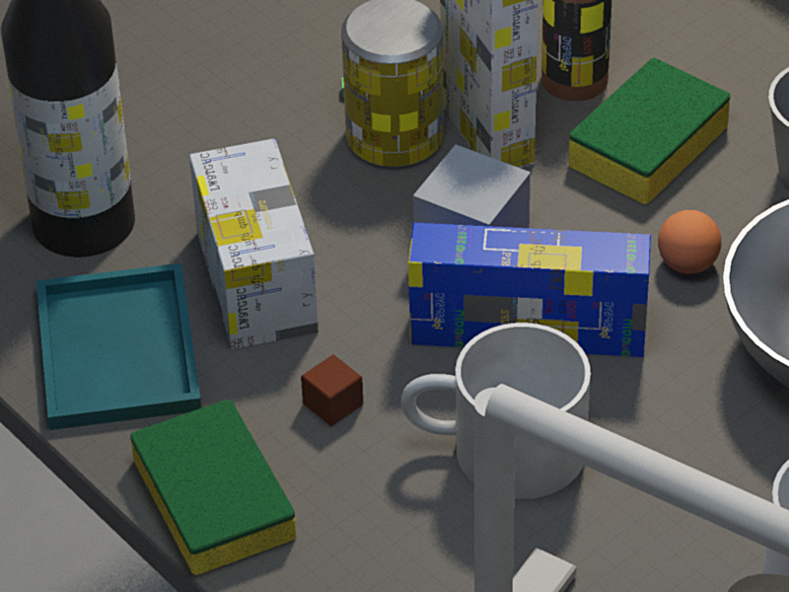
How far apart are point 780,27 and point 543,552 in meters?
0.575

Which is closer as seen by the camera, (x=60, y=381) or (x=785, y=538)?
(x=785, y=538)

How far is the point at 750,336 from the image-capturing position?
181.7 cm

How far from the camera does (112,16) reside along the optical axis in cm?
217.0

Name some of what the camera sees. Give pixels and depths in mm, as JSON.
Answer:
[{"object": "box", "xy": [529, 284], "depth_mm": 1856}, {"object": "sponge", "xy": [213, 486], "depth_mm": 1786}]

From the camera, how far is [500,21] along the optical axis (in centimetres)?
192.4

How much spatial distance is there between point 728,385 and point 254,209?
35.0cm

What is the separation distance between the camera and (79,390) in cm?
188.2

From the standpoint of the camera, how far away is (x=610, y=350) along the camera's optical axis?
1.894m

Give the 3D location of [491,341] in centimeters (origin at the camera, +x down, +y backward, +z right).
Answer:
(3.1, -181.7, 6.5)

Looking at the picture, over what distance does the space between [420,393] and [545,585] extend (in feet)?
0.514

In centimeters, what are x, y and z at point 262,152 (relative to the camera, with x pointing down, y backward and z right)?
(-10.2, -193.7, -9.4)

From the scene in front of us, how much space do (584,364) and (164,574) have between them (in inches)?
12.20

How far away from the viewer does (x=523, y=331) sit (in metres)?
1.817

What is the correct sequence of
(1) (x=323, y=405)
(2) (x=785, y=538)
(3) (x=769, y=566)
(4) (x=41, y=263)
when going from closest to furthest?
(2) (x=785, y=538)
(3) (x=769, y=566)
(1) (x=323, y=405)
(4) (x=41, y=263)

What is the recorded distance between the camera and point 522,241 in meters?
1.863

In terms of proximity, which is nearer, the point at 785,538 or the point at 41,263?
the point at 785,538

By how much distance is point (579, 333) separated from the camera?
1.885 m
